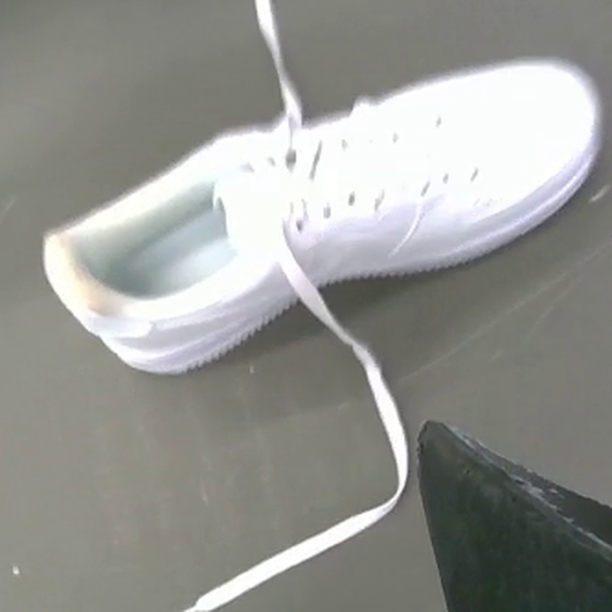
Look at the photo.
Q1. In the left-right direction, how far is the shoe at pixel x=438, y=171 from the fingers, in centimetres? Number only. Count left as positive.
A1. -10.1

